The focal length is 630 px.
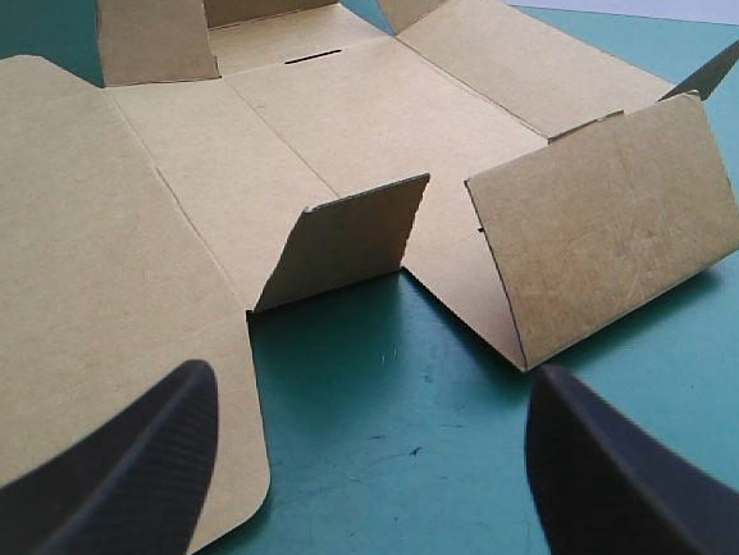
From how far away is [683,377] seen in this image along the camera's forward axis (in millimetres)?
333

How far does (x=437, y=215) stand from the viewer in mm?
422

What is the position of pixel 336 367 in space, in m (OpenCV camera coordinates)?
(-0.017, 0.046, 0.329)

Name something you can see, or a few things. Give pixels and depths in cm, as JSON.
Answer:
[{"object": "raised wall", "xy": [611, 237], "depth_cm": 33.4}]

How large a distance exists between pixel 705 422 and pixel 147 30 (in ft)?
1.611

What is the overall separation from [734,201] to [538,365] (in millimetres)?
162

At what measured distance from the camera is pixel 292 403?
0.312 m

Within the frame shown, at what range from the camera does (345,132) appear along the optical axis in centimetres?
49.0

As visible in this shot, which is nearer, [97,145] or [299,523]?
[299,523]

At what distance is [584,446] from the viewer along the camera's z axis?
0.315ft

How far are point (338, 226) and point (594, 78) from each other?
1.079 feet

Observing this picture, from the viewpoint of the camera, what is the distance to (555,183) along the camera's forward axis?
0.319 m

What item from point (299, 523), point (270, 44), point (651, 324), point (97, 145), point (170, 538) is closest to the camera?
point (170, 538)

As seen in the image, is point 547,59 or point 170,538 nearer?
point 170,538

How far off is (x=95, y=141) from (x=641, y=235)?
376 mm

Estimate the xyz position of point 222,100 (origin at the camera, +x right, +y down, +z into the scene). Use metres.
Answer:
(-0.122, -0.146, 0.517)

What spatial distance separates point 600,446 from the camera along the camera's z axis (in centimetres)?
9.1

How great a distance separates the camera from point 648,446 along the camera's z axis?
0.092 meters
